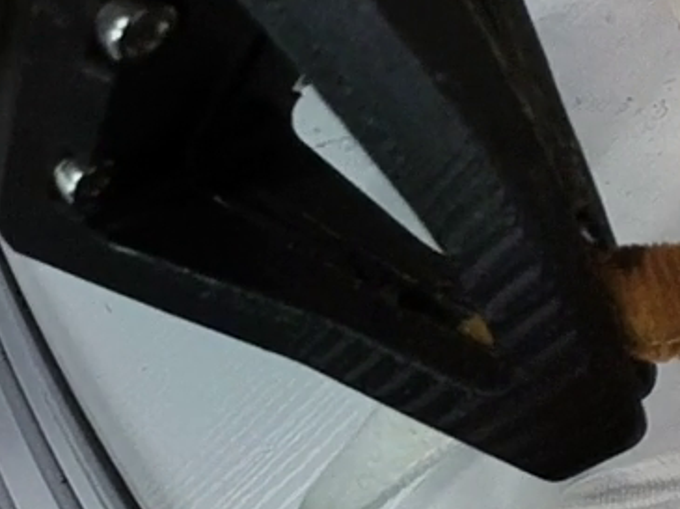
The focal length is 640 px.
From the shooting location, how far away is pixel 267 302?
0.07m

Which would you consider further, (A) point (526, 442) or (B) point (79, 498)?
(B) point (79, 498)

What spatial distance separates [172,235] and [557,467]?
5.1 cm

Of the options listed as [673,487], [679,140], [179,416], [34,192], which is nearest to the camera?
[34,192]

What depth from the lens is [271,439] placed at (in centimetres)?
20.1

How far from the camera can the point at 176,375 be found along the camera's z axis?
0.22 meters

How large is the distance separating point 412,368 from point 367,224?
0.02m

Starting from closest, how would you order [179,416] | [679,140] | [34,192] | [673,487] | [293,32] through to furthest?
[293,32], [34,192], [673,487], [679,140], [179,416]

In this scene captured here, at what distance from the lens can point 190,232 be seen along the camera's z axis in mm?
74

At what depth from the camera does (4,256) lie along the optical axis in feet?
0.93

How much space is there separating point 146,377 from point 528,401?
0.626 ft

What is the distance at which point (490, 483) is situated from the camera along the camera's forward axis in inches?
6.76

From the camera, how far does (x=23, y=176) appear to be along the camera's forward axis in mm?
66

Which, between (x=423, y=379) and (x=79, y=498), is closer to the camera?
(x=423, y=379)

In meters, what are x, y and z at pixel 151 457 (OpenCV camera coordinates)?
(-0.067, 0.073, 0.214)

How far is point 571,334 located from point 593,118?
16.7 centimetres

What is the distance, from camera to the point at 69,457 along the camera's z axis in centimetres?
21.7

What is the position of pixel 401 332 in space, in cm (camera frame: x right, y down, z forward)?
(0.7, 0.8, 6.8)

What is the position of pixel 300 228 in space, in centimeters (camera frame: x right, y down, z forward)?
(-0.5, -0.3, 8.1)

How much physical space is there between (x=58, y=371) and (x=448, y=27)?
0.791 ft

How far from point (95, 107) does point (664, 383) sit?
0.539ft

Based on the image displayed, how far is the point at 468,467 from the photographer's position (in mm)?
176

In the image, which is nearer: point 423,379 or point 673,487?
point 423,379
